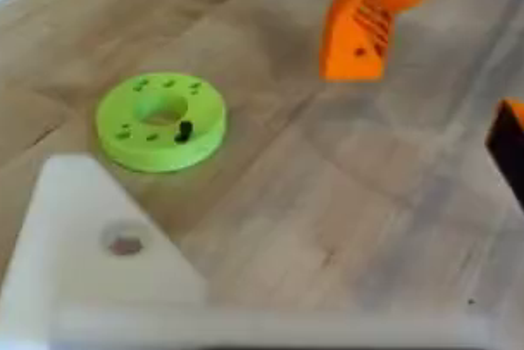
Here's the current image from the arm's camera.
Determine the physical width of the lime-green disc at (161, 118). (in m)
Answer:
approx. 0.09 meters
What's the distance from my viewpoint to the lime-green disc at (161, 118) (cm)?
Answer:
approx. 45 centimeters
